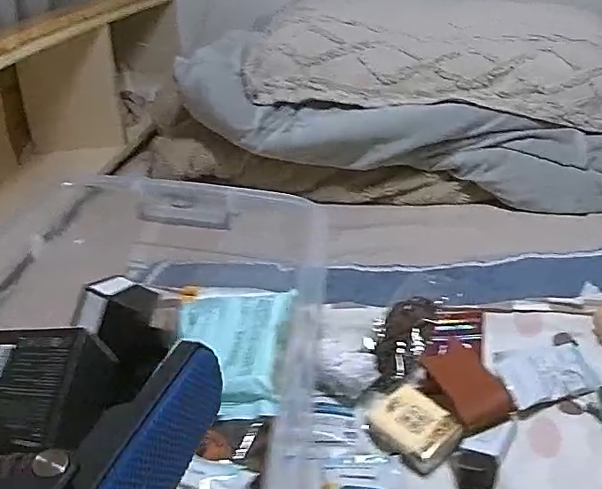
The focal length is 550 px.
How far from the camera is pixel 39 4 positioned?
1213 millimetres

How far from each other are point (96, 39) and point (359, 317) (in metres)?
0.817

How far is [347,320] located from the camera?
1.968 feet

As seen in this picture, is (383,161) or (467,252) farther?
(383,161)

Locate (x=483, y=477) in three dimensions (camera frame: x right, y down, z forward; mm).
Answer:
(140, 196, 405)

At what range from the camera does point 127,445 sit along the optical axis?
8.9 centimetres

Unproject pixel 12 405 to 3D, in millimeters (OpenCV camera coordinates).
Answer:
(-204, 111, 326)

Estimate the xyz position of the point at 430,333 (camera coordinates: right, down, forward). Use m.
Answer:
(0.130, 0.092, 0.542)

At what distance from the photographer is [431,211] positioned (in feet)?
2.757

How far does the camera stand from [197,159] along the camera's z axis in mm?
934

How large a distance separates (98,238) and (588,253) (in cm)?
60.9

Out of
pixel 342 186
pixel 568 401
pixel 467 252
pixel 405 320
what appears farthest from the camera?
pixel 342 186

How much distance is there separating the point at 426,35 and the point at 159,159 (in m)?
0.527

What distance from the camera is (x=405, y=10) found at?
0.955m

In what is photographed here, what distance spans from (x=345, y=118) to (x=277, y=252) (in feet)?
1.350

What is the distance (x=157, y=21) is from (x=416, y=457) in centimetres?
126.0

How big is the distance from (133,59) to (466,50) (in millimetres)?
937

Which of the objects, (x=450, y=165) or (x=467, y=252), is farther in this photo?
(x=450, y=165)

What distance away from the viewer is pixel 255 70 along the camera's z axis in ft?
2.948

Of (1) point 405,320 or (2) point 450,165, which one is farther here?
(2) point 450,165

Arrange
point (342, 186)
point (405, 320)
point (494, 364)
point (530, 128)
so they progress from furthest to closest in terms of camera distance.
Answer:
point (342, 186) → point (530, 128) → point (405, 320) → point (494, 364)

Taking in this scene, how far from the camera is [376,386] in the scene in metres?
0.520

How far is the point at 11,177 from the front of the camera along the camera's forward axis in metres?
1.052
